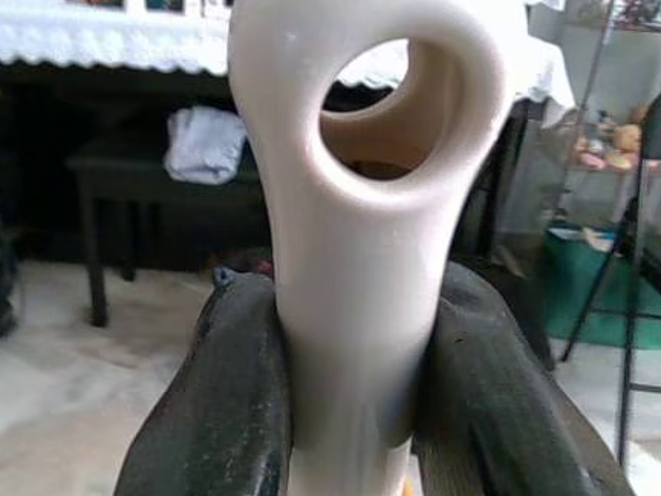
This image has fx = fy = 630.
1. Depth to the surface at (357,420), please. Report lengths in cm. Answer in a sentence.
In this image, the depth of the surface at (357,420) is roughly 8.3 cm.
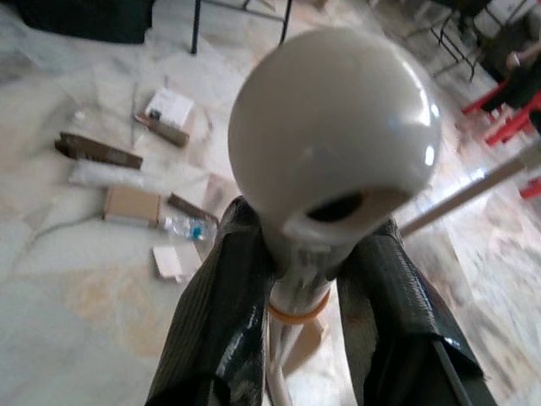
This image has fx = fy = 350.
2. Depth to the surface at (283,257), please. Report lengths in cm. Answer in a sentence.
In this image, the depth of the surface at (283,257) is roughly 7.7 cm.
